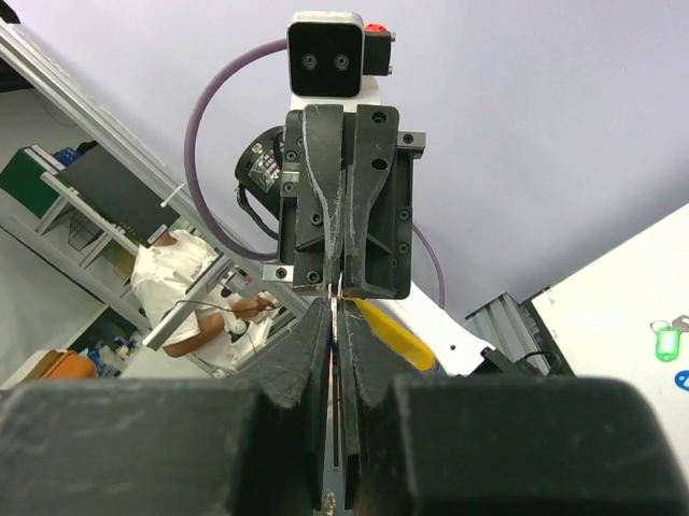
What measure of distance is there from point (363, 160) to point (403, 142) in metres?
0.042

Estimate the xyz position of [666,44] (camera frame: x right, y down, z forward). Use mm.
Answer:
(444, -290, 575)

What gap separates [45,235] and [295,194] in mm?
2972

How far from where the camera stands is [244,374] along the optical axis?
0.272ft

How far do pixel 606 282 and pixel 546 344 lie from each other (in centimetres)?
13.1

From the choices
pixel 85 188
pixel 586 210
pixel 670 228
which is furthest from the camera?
pixel 85 188

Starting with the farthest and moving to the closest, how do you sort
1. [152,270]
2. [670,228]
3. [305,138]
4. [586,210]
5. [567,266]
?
[152,270]
[567,266]
[586,210]
[670,228]
[305,138]

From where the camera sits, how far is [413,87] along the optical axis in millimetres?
611

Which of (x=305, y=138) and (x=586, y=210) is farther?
(x=586, y=210)

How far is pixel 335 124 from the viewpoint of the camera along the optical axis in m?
0.217

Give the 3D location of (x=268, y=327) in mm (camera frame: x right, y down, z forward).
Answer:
(-254, 245, 1467)

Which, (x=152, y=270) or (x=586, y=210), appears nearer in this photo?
(x=586, y=210)

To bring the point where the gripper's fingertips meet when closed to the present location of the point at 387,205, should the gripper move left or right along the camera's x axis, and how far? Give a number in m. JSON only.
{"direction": "right", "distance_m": 0.026}

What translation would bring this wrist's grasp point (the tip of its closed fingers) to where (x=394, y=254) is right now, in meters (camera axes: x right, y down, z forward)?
(0.030, -0.020, 0.072)

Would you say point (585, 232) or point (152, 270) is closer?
point (585, 232)

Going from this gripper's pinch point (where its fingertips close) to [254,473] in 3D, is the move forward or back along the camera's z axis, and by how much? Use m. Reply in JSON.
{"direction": "back", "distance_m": 0.109}

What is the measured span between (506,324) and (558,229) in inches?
7.16

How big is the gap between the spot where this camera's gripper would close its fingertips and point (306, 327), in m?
0.036

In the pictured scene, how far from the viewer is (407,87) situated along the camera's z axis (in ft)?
2.003

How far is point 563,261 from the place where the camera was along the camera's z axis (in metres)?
0.738

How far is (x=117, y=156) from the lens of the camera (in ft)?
2.115

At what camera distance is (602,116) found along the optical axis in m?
0.621

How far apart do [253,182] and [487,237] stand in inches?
20.38

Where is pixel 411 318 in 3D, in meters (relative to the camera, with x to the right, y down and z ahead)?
(0.088, 0.079, 0.540)

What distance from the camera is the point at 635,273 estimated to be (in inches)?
23.84

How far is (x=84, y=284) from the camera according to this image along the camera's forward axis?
2.725m

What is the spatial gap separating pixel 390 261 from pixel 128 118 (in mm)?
585
